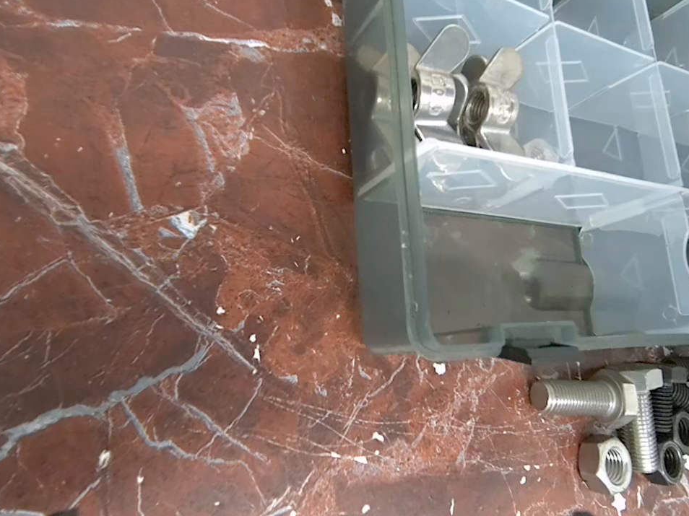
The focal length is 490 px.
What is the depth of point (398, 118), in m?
0.18
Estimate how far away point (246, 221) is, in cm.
19.2
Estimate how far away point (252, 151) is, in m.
0.20
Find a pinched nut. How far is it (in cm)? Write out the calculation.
Location: (607, 465)
Edge pixels: (578, 466), (632, 466)
Size in pixels = 632 - 578 = 54 px
Physical size ~ 2.8 cm
Depth = focal length * physical size / size in pixels = 490 * 2.8 / 54 = 25.4 cm
